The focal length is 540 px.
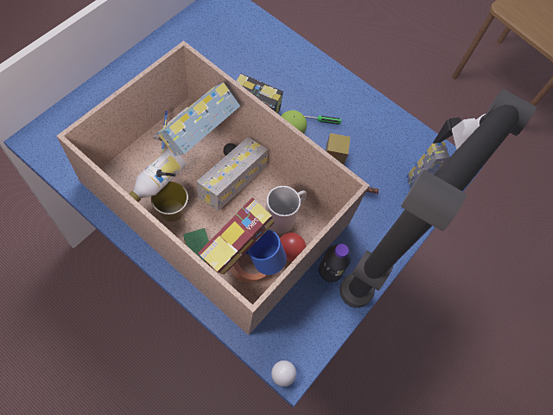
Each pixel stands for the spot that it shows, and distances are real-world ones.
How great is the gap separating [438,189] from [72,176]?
1018mm

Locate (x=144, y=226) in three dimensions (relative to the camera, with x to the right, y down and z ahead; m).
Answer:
(-0.302, 0.043, 1.229)

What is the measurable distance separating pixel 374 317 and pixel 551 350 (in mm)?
722

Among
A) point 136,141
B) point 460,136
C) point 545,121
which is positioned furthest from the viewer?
point 545,121

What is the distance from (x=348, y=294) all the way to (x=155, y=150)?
64.5cm

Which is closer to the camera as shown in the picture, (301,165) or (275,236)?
(275,236)

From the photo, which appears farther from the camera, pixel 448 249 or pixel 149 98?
pixel 448 249

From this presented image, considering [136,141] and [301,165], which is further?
[136,141]

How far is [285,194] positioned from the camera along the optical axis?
1.363 m

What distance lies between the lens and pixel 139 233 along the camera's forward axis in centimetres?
133.2

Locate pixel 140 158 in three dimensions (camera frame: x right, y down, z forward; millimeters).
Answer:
(-369, -132, 1453)

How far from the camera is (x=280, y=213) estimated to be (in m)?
1.417

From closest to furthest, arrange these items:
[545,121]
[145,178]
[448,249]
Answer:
[145,178]
[448,249]
[545,121]

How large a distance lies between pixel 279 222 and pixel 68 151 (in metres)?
0.524

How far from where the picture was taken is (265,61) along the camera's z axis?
1638 millimetres

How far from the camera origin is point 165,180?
51.02 inches

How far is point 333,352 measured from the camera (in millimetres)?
1280

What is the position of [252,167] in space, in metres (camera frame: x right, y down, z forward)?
(-0.062, -0.105, 1.395)

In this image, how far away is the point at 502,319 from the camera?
7.150 feet

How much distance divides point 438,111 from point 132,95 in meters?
1.723

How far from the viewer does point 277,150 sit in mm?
1396

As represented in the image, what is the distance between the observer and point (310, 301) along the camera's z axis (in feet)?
4.360

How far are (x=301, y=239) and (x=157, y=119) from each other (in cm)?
53.7
